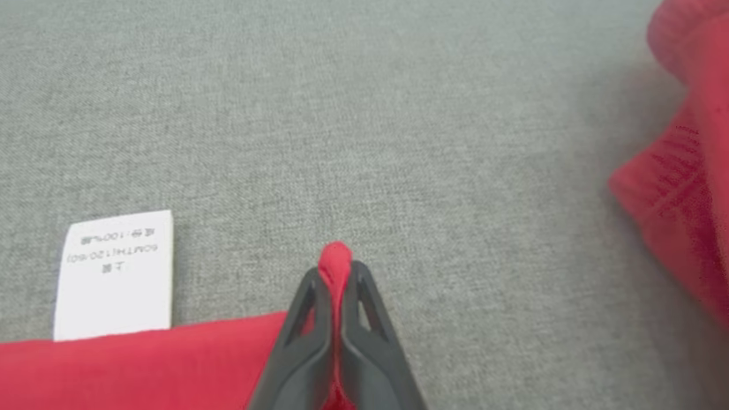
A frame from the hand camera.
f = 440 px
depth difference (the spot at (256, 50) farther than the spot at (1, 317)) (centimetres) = 6.4
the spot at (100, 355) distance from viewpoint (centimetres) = 9.9
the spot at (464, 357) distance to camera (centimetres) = 10.4
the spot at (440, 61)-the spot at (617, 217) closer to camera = spot at (617, 217)
